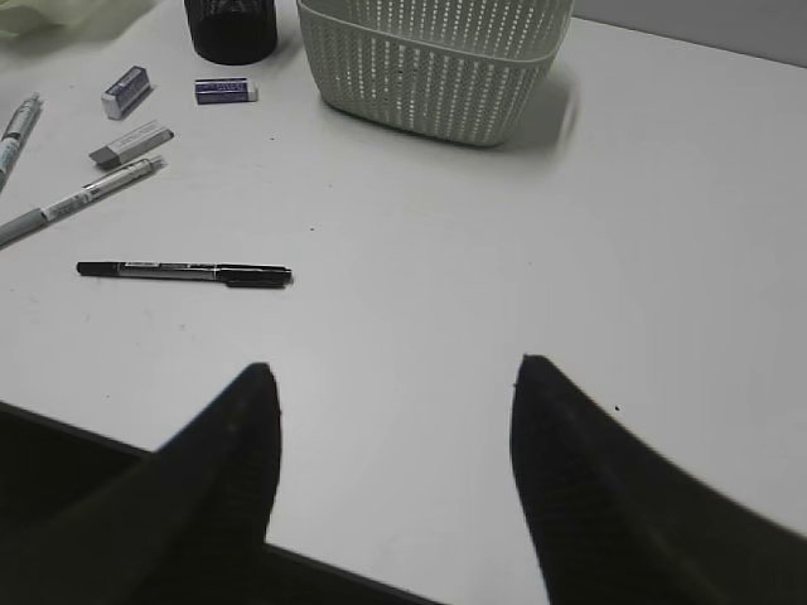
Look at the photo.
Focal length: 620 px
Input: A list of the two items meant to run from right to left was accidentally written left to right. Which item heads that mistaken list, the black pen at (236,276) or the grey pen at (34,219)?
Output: the grey pen
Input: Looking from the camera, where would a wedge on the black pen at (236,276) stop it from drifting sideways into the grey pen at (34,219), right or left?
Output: left
